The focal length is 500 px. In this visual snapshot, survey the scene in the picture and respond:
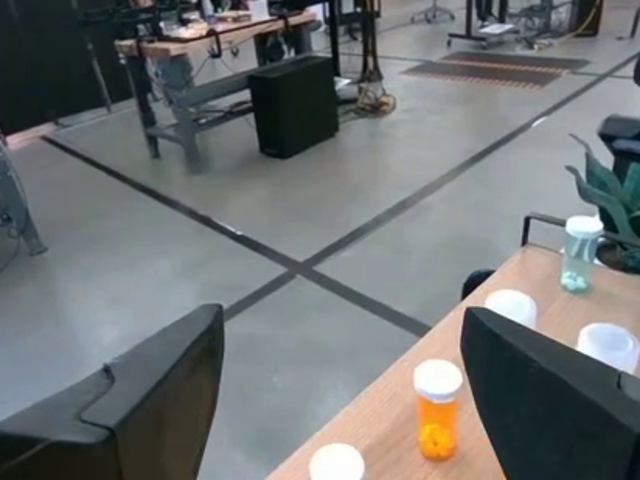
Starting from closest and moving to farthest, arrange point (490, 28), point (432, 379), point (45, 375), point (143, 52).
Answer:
1. point (432, 379)
2. point (45, 375)
3. point (143, 52)
4. point (490, 28)

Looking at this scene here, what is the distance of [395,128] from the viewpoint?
12.512 ft

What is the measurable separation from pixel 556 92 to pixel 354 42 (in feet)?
6.733

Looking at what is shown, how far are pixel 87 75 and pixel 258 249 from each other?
323.6cm

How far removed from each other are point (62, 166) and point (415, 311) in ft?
10.360

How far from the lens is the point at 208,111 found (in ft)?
13.140

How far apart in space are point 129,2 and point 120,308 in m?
2.357

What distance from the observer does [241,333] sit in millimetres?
1983

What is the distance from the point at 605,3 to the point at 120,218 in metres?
5.594

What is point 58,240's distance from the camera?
2.806 meters

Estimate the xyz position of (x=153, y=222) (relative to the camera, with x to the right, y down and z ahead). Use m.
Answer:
(-0.970, -0.099, 2.896)

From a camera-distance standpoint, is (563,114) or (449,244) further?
(563,114)

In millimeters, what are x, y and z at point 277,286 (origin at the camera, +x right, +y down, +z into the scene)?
(-192, 207, 2238)

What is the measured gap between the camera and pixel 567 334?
384 millimetres

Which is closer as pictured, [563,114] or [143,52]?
[143,52]

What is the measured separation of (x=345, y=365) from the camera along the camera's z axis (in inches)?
69.69

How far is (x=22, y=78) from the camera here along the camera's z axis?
4.249 m

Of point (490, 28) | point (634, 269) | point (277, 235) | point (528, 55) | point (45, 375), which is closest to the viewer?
point (634, 269)

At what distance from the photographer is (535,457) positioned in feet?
0.269

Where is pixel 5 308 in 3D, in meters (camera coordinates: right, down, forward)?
(-1.451, 0.315, 2.266)

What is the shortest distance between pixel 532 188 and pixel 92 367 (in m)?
2.331

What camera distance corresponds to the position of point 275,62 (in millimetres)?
3848
